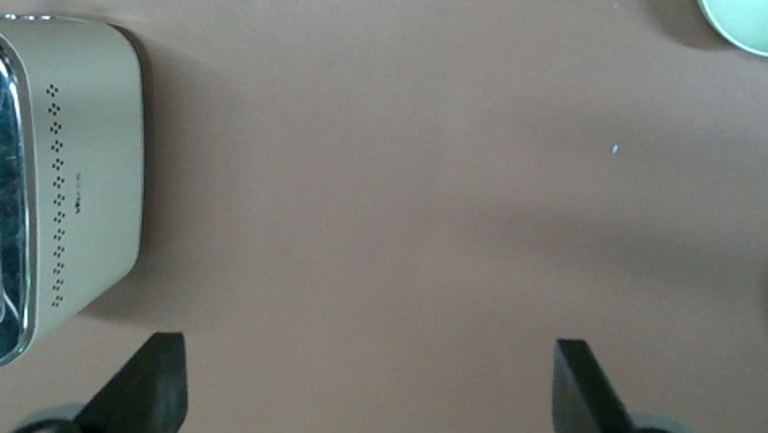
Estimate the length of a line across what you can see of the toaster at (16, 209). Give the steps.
True size: about 24.7 cm
Edge pixels: (16, 15), (16, 357)
Size in pixels = 357 - 15 = 342 px
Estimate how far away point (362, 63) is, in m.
0.562
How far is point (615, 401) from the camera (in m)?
0.122
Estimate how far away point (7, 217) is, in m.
0.422
